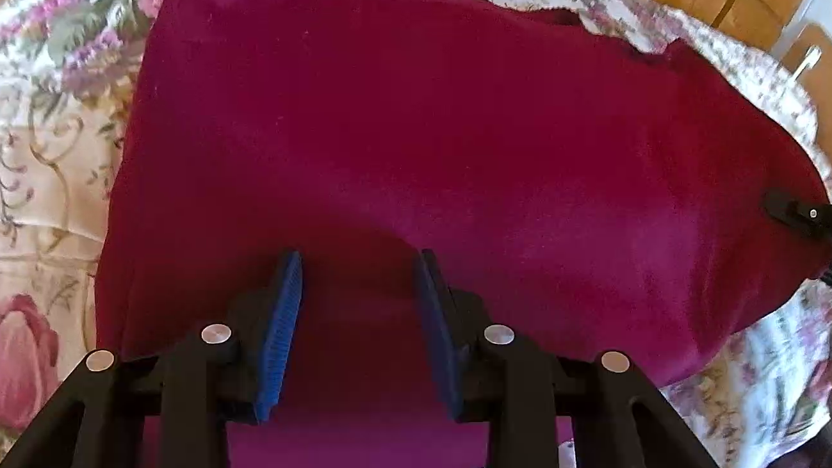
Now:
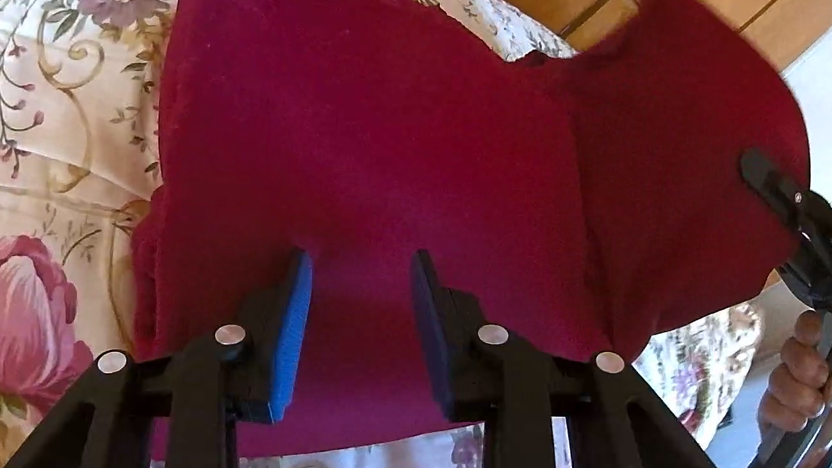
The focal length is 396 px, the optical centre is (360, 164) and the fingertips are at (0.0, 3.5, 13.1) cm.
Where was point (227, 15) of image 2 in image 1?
[177, 54]
